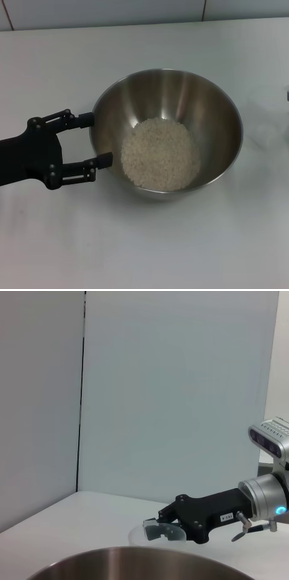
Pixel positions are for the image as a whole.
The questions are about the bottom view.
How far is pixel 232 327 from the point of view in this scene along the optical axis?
2.559 feet

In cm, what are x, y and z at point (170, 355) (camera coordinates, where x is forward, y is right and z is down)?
(81.7, 5.5, -17.1)

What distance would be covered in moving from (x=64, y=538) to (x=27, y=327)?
1.204ft

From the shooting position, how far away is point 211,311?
0.786 meters

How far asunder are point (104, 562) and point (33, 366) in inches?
16.88

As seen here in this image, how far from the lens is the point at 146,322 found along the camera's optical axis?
2.694ft

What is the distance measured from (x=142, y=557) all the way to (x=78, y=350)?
57.2cm

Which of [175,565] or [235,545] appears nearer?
[175,565]

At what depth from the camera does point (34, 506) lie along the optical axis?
736 mm

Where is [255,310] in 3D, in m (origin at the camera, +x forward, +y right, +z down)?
(0.766, 0.219, -0.247)

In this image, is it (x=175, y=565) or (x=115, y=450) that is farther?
(x=115, y=450)

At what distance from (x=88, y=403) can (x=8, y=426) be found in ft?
0.864

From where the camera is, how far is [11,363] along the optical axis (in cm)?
62.8

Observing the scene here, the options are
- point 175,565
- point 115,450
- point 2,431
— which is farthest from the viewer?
point 115,450

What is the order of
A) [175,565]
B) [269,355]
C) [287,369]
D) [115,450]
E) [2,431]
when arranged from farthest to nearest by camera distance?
[287,369], [115,450], [269,355], [2,431], [175,565]

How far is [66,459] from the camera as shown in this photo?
83.7cm

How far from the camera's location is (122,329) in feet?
2.740

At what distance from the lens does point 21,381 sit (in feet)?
2.162

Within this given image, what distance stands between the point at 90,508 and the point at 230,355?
42.7cm

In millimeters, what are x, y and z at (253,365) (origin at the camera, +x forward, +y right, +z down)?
(780, 220, -141)

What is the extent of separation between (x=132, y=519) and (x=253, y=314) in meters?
0.471

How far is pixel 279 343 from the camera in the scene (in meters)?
2.443

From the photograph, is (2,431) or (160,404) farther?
(160,404)
